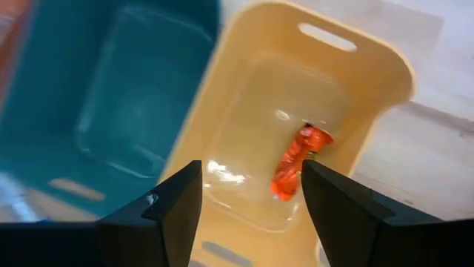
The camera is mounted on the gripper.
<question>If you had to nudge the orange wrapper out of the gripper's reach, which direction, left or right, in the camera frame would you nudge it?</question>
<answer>Right.</answer>
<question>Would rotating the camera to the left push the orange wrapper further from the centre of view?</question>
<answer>Yes.</answer>
